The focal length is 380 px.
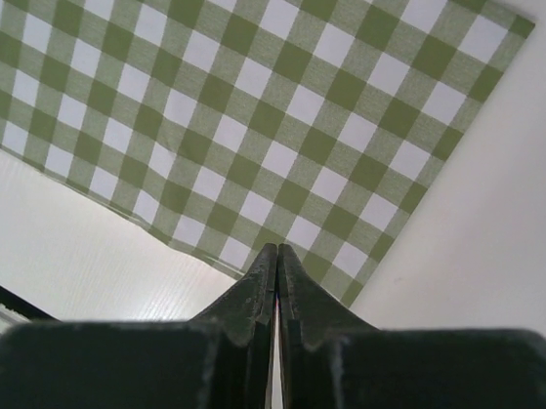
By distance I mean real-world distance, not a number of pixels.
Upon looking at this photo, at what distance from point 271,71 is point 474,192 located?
194 mm

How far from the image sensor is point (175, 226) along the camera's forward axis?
1.196 feet

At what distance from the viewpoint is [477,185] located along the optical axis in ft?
1.011

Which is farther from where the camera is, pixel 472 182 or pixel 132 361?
pixel 472 182

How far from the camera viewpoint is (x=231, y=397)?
0.123ft

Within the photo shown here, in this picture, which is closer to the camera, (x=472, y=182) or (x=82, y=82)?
(x=472, y=182)

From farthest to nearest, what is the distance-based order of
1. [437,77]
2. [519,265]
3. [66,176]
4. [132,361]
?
[66,176] → [519,265] → [437,77] → [132,361]

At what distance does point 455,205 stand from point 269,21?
0.213m

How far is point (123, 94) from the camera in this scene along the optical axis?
1.101 feet

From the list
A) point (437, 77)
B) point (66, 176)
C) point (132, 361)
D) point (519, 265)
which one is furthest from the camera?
point (66, 176)

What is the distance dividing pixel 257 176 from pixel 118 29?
168 mm

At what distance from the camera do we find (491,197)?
0.309m

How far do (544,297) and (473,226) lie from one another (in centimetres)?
9.3

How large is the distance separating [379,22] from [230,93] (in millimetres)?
129

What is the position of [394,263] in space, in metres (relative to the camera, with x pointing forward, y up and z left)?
(0.340, -0.053, -0.109)

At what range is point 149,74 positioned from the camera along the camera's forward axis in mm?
327

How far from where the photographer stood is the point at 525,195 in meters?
0.304

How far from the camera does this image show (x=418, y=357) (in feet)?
0.104

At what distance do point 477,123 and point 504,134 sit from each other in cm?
2.3

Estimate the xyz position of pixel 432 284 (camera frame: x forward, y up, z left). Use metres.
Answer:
(0.340, -0.072, -0.144)

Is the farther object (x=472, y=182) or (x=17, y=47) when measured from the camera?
(x=17, y=47)

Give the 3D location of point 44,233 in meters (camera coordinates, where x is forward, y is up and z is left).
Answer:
(0.396, -0.030, 0.236)

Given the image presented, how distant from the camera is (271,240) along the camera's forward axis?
0.352m
